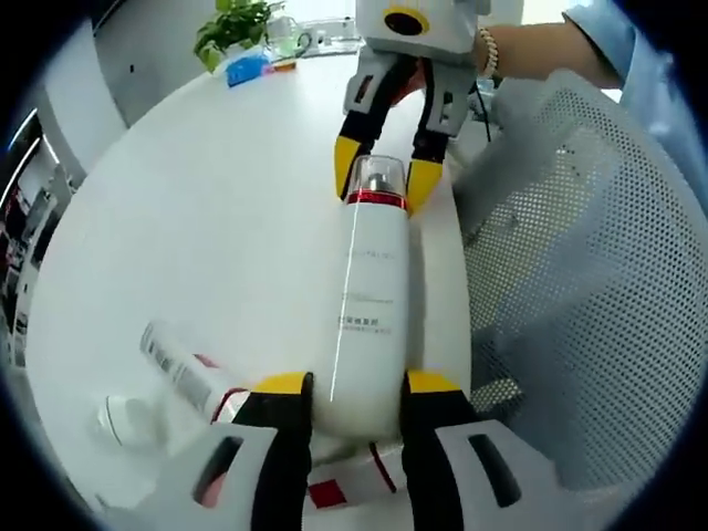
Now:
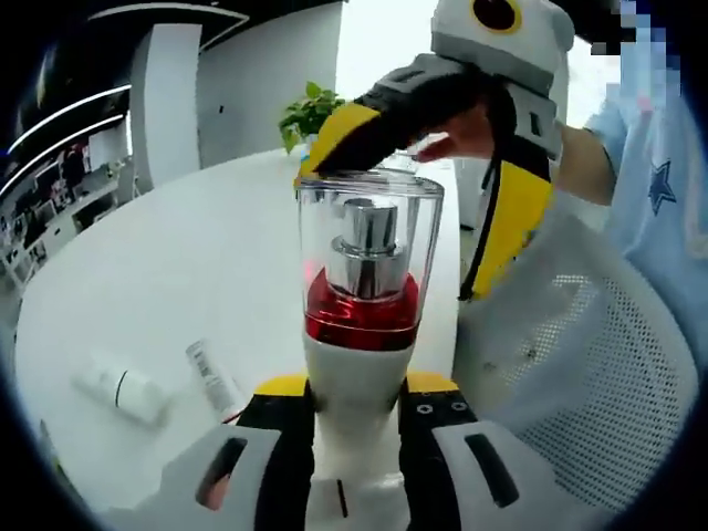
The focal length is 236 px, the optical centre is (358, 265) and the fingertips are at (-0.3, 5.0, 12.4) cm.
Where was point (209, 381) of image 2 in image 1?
[175, 374]
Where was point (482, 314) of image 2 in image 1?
[477, 181]
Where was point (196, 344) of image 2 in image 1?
[147, 330]
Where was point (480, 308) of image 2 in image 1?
[474, 172]
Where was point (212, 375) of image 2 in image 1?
[175, 365]
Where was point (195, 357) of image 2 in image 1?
[150, 351]
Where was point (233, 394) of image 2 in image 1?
[205, 378]
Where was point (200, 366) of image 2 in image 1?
[159, 360]
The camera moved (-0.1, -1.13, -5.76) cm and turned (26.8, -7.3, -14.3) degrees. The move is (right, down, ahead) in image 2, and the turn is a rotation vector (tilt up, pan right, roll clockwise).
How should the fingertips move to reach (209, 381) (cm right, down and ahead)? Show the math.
In image 1: (175, 374)
Lens distortion: too large to triangulate
Estimated depth ≈ 13.2 cm
Right of the camera ≈ -10.9 cm
Down from the camera ≈ 8.5 cm
From the fingertips = (right, down, depth) − fingertips = (-10.9, 8.5, 13.2) − (-0.3, 5.0, 12.4) = (-10.6, 3.5, 0.8) cm
Would the fingertips close on that exact spot? no
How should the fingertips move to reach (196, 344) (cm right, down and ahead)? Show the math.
In image 1: (147, 330)
Lens distortion: too large to triangulate
Estimated depth ≈ 15.6 cm
Right of the camera ≈ -13.7 cm
Down from the camera ≈ 6.6 cm
From the fingertips = (right, down, depth) − fingertips = (-13.7, 6.6, 15.6) − (-0.3, 5.0, 12.4) = (-13.4, 1.6, 3.2) cm
Would the fingertips close on that exact spot? no
